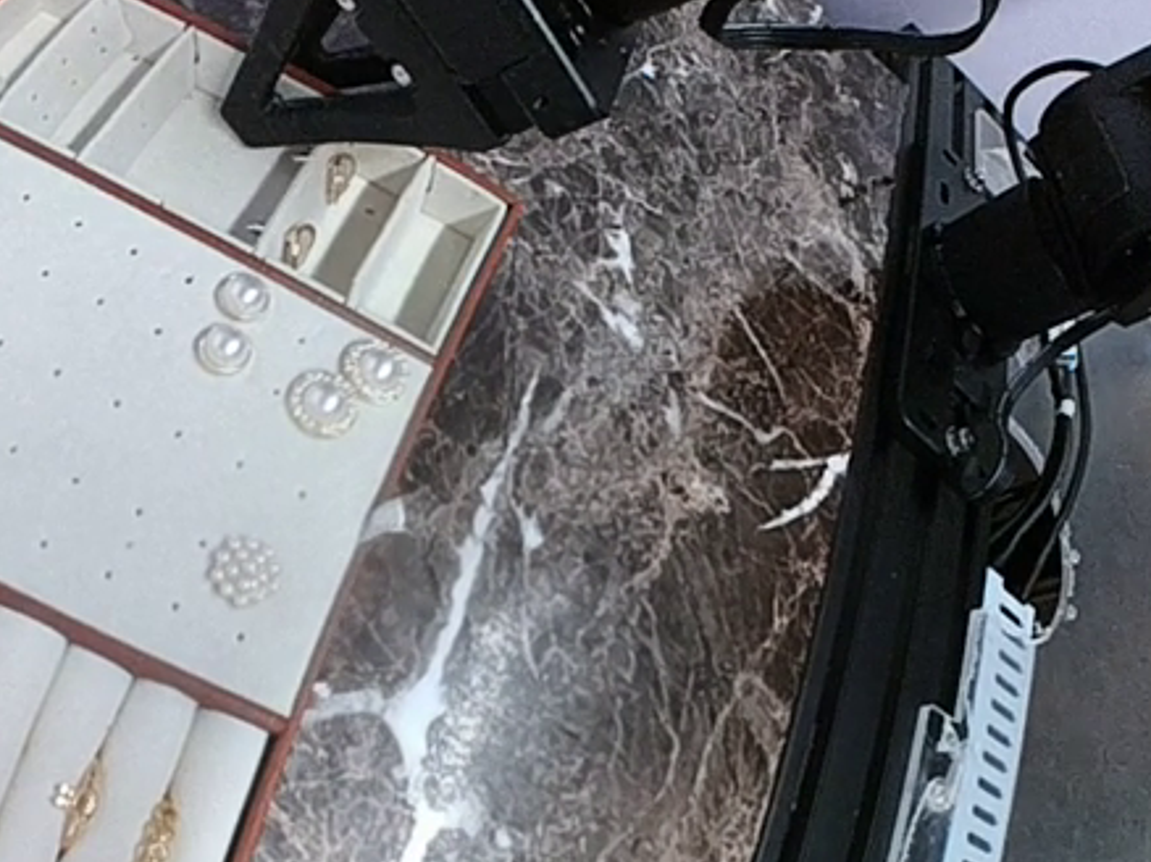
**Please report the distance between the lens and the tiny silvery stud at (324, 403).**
About 186 mm.

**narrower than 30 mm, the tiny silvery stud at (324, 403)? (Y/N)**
Y.

